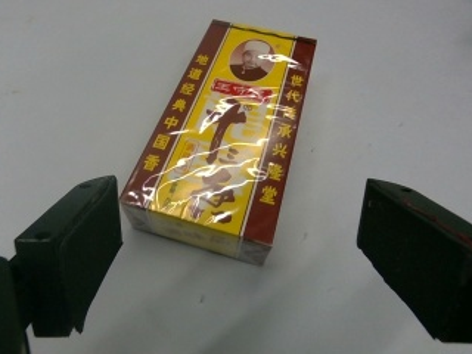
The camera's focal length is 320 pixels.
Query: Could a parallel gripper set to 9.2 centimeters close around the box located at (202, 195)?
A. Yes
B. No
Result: A
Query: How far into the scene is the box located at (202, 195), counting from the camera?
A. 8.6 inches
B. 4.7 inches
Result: B
